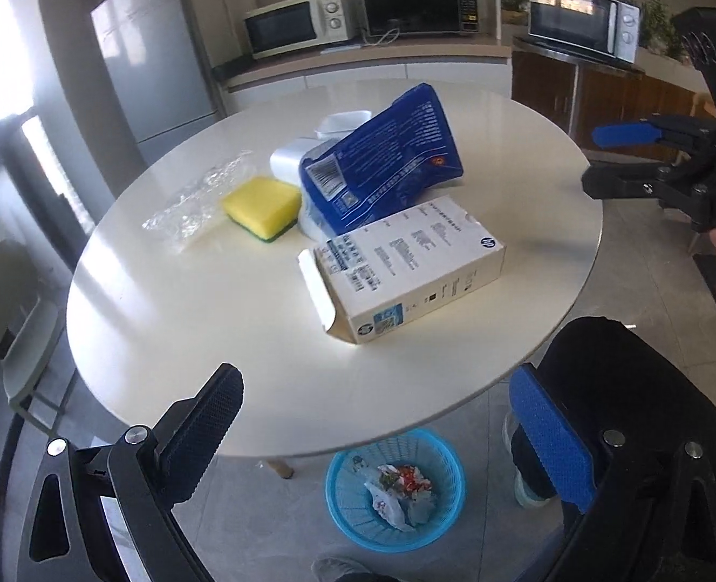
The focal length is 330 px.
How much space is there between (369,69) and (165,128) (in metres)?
0.917

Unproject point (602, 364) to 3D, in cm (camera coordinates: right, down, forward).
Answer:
(30.3, 9.6, 32.3)

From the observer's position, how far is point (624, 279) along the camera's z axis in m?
0.968

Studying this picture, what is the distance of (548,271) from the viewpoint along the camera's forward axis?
8.45 inches

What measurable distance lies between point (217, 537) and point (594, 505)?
1024 millimetres

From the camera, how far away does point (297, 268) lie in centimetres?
26.3

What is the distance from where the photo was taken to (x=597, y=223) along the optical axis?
9.37 inches

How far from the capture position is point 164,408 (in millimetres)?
197

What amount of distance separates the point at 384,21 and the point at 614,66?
867mm

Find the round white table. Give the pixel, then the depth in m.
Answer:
(198, 330), 0.238 m

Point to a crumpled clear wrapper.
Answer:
(193,211)

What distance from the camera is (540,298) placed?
0.201m

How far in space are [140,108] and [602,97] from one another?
7.585 ft

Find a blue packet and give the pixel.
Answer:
(382,168)

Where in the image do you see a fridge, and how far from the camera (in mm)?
[155,55], 892 mm

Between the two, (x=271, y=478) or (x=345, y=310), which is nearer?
(x=345, y=310)

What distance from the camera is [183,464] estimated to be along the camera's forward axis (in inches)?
2.85

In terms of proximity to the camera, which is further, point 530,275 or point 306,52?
point 306,52

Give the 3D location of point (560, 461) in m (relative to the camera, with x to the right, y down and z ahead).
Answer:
(0.054, 0.047, 0.069)

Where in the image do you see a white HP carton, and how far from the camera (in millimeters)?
(403, 271), 197 millimeters

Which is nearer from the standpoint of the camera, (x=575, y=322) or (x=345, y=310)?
(x=345, y=310)

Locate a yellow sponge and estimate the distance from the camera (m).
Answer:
(263, 206), 0.290 m

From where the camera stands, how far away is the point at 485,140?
1.180 ft
